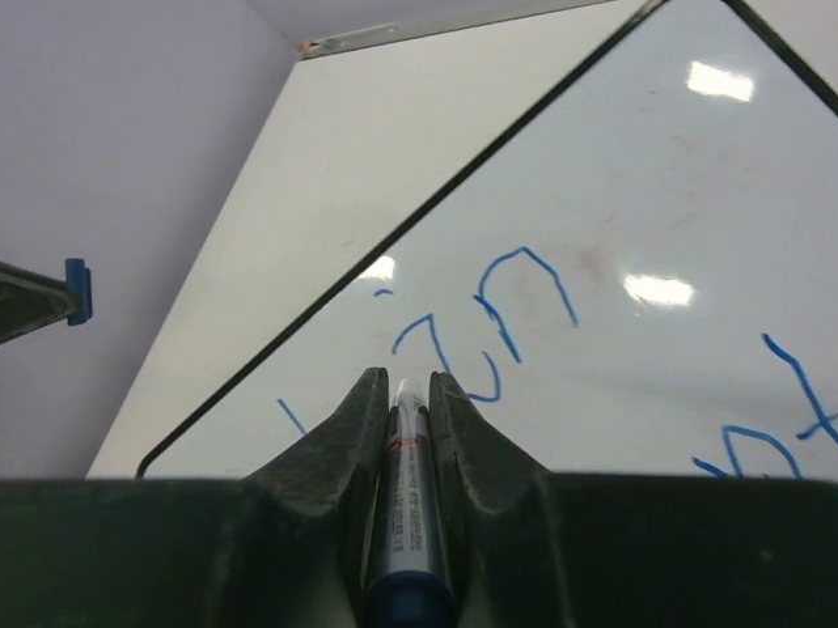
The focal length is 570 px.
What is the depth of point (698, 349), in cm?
25.7
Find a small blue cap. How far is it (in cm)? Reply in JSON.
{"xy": [79, 275], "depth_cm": 35.3}
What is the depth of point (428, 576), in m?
0.076
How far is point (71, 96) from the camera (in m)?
0.695
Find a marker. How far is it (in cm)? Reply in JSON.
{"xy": [406, 598], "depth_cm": 7.3}
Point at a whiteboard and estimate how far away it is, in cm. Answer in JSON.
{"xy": [680, 278], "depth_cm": 25.8}
